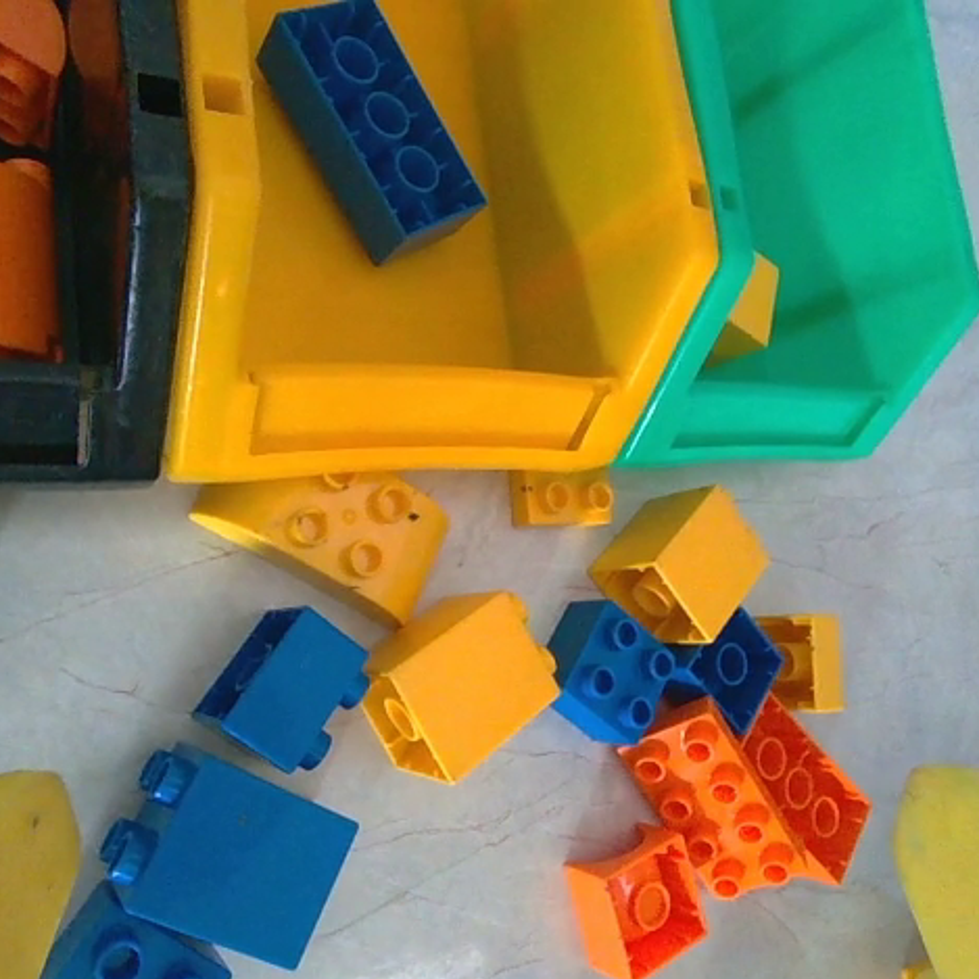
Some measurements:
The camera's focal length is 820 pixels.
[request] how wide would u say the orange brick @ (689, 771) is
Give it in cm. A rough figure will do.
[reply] I'd estimate 3 cm.
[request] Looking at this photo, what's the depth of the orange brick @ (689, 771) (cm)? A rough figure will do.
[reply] 25 cm, roughly.
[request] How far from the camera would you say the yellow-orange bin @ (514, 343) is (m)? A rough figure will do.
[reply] About 0.25 m from the camera.
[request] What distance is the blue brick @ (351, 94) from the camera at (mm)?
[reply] 215 mm from the camera.
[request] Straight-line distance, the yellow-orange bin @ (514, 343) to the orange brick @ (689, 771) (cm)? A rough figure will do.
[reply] It's about 14 cm.
